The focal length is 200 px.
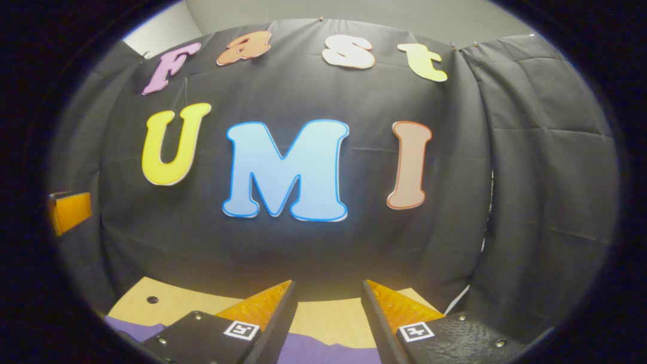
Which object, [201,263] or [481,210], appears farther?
[481,210]

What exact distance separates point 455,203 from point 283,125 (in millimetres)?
685

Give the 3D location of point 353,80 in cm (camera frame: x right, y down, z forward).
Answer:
(9.8, -40.5, 58.2)

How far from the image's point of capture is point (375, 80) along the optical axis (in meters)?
0.59

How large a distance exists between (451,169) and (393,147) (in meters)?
0.27

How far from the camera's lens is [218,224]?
1.673 ft

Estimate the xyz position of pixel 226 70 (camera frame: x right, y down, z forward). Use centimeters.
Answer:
(-37.4, -48.7, 54.2)

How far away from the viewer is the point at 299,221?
0.54 metres

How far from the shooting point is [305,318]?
1.506ft

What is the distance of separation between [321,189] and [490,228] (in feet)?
2.43

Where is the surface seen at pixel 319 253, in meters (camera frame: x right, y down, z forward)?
(-0.014, 0.248, 0.548)

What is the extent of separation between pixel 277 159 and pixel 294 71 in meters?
0.36

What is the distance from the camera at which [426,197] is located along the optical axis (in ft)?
2.00

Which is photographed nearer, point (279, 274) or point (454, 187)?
point (279, 274)

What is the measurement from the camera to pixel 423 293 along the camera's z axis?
583mm

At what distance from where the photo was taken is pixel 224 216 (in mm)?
512

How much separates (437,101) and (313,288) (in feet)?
3.06

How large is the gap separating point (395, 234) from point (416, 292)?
0.33 m

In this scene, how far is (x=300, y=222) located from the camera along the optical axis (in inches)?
21.22

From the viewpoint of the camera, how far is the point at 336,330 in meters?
0.40

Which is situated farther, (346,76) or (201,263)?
(346,76)
